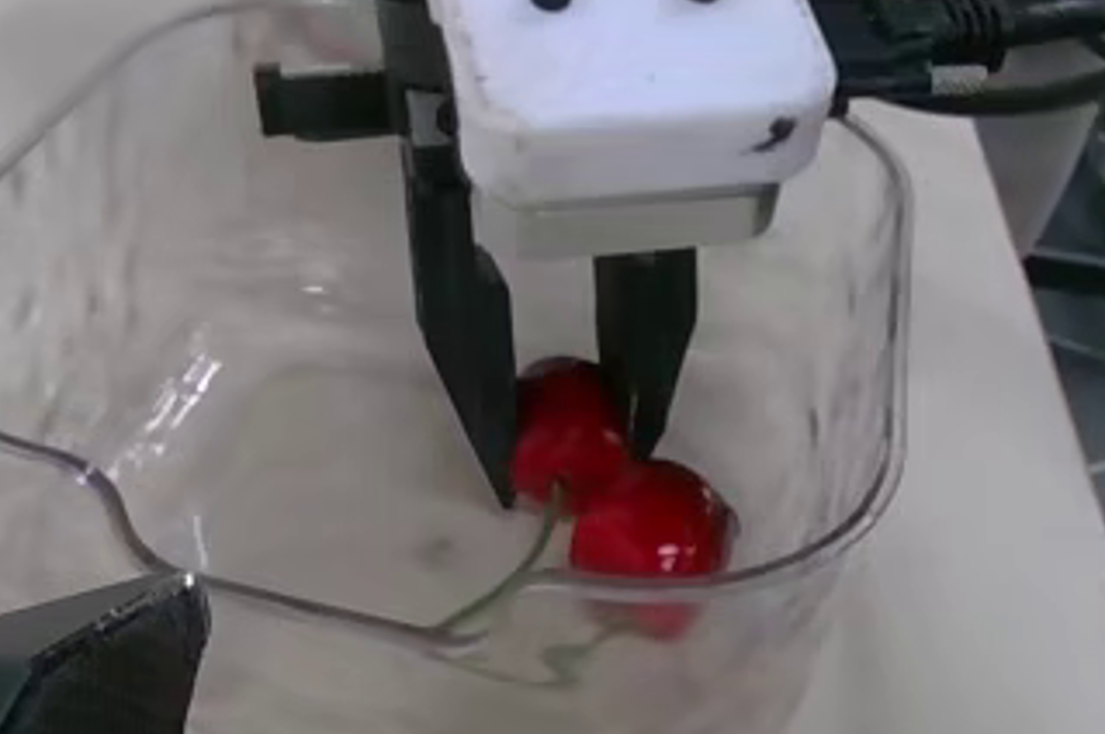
The estimated width of the cherry seen at (x=569, y=444) is 2.1 cm.
Tip to tip, the cherry seen at (x=569, y=444) measures about 3.0 cm.
The cherry seen at (x=569, y=444) appears at a camera distance of 26.6 cm.
